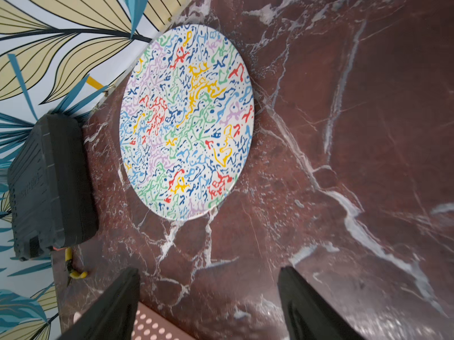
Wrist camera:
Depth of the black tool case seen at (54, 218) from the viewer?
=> 382 mm.
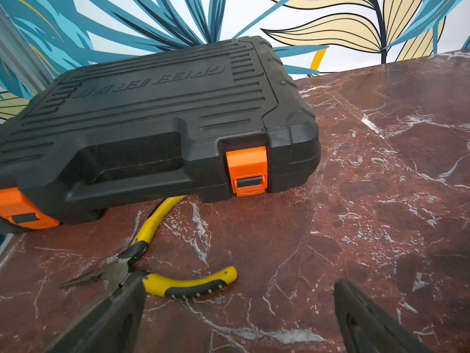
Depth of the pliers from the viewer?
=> 178 mm.
